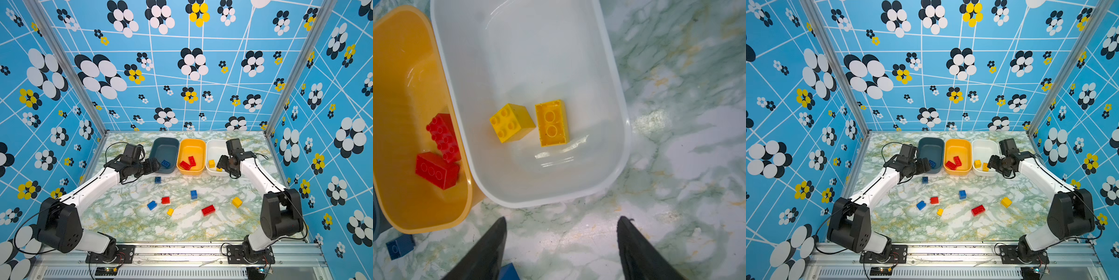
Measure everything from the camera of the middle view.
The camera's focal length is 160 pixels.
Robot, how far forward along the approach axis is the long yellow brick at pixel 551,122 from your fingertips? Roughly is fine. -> 4 in
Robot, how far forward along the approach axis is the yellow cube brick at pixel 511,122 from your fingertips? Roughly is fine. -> 4 in
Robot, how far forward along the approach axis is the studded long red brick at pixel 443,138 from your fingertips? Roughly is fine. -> 6 in
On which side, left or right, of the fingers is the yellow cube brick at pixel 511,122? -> Left
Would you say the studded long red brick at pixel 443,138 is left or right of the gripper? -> Left
